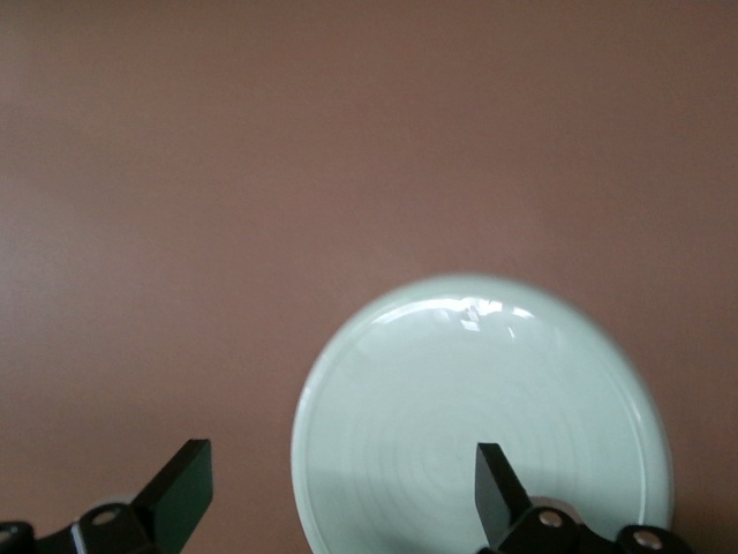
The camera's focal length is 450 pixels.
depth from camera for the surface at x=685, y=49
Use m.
~0.234m.
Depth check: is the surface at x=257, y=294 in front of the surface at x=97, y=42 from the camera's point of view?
Yep.
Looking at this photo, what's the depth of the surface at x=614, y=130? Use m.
~0.235m.
